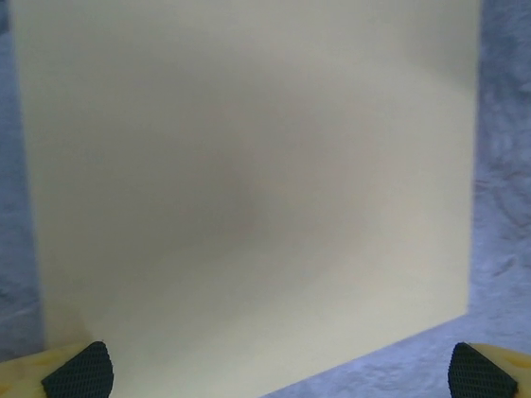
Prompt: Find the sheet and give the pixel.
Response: x=251, y=186

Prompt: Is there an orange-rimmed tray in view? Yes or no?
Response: no

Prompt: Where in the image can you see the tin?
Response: not in the image

